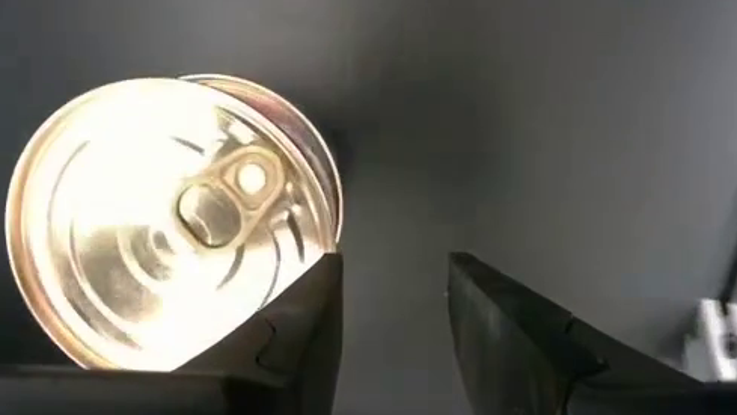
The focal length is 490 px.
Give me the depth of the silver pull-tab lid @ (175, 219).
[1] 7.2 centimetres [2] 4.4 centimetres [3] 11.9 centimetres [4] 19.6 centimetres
3
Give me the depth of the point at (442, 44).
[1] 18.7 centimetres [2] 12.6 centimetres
1
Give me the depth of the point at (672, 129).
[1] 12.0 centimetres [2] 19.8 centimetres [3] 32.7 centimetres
2
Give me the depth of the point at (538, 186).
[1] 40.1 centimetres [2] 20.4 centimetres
2
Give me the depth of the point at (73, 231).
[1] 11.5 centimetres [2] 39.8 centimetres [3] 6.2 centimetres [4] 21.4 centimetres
1
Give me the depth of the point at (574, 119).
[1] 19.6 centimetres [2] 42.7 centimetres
1
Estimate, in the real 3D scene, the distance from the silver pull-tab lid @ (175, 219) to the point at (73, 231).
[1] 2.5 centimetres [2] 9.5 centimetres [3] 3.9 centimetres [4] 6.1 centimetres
1
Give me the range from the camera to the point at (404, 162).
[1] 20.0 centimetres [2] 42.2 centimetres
1
